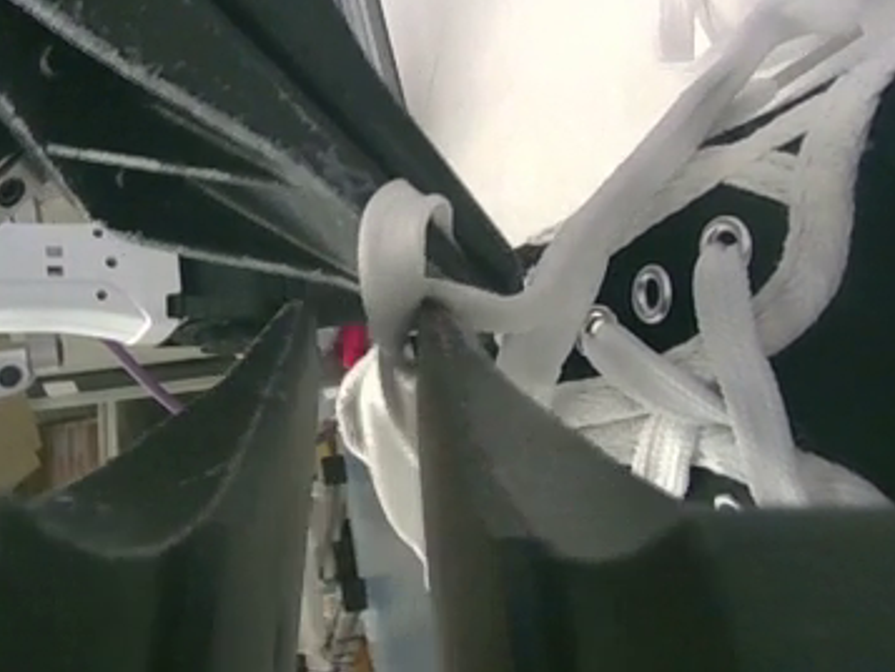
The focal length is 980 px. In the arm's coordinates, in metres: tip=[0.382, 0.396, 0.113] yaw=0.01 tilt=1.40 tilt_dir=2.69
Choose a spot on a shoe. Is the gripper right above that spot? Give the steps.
Shoe: pixel (888, 289)
Where the gripper would land: (558, 304)
Offset right in the picture ≈ 0.039 m
Offset up in the picture ≈ 0.022 m
Picture right, in the arm's axes = (cos(yaw), sin(yaw)) = (cos(0.01), sin(0.01)) = (1.000, 0.010)
Picture up, in the arm's axes = (-sin(yaw), cos(yaw)) = (-0.010, 1.000)
Move = offset right * picture right + offset up * picture up = 0.039 * (1.000, 0.010) + 0.022 * (-0.010, 1.000) = (0.039, 0.022) m
Target = tip + move = (0.382, 0.396) + (0.039, 0.022) = (0.421, 0.418) m
Distance to move = sqrt(0.039^2 + 0.022^2) = 0.045 m
Lined up (within 0.02 m)? 0.045 >= 0.02, so no
